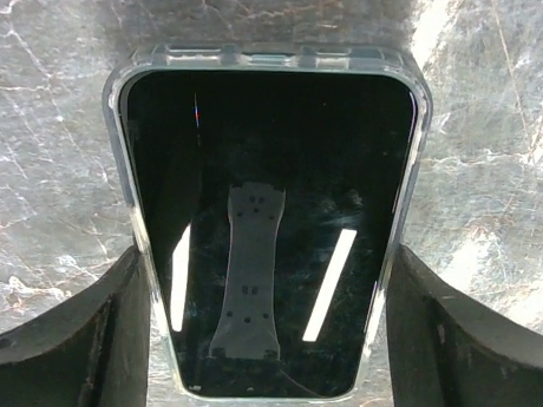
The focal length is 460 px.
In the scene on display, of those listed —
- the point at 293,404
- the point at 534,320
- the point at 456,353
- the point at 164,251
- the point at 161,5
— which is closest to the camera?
the point at 456,353

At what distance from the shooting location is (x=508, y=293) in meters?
0.163

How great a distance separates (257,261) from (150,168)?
0.041m

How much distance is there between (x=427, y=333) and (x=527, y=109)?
6.3 cm

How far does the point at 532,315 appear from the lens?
0.172 m

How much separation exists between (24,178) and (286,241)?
0.077 metres

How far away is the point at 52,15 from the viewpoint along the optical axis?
10.1 cm

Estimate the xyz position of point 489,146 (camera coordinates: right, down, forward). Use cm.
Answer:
(5.8, -1.5, 12.2)

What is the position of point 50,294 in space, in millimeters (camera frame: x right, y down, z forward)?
(-80, 33, 169)

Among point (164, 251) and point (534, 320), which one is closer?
point (164, 251)

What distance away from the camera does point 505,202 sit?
0.134 metres

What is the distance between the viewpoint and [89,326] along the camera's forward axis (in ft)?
0.277

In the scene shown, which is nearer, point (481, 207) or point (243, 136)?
point (243, 136)

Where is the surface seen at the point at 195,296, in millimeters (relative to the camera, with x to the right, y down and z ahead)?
(-24, 29, 145)

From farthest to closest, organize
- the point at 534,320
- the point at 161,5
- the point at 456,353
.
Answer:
the point at 534,320 > the point at 161,5 > the point at 456,353

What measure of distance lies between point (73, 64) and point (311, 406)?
0.613ft

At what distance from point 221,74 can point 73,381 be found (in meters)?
0.066

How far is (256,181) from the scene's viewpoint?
0.119 meters

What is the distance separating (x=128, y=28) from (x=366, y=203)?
0.071 meters

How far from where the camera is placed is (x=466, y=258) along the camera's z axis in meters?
0.151

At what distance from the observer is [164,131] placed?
11.0 centimetres

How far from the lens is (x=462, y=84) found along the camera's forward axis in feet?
0.359

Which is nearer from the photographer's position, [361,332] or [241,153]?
[241,153]
